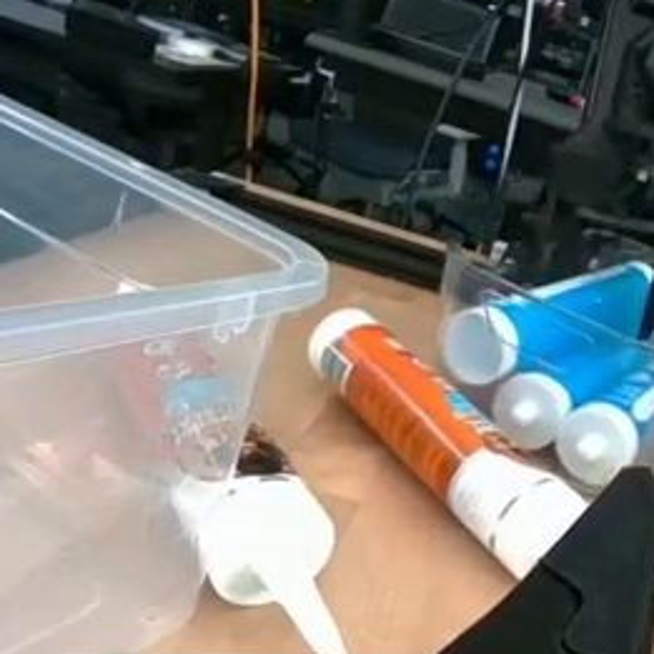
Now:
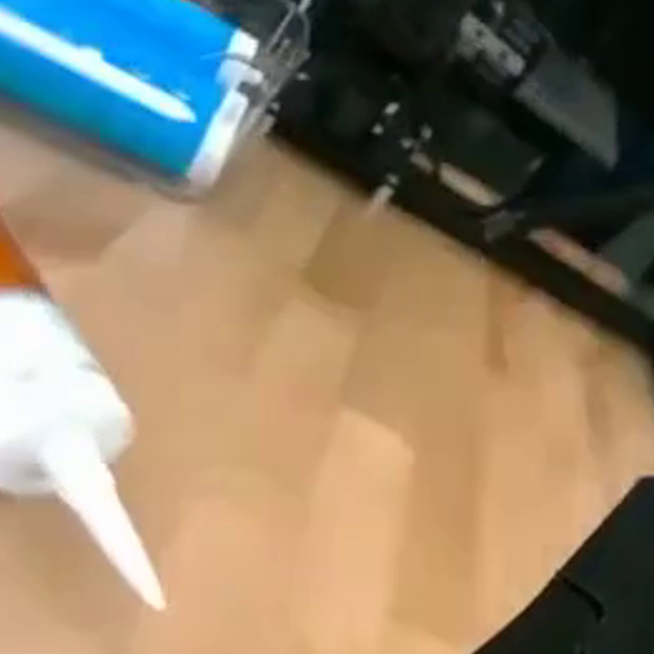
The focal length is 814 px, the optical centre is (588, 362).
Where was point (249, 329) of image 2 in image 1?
hidden
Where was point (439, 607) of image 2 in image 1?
out of view
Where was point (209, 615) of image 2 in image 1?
out of view
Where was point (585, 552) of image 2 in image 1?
on the gripper
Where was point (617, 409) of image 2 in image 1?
out of view
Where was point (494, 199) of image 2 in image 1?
out of view
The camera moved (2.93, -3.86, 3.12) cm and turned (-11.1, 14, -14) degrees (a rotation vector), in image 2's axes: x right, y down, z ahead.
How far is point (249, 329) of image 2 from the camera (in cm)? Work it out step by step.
Same point in image 1: hidden, so can't triangulate
Estimated depth: about 46.2 cm
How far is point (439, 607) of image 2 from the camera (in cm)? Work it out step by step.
Same point in image 1: out of view, so can't triangulate
Estimated depth: about 39.7 cm
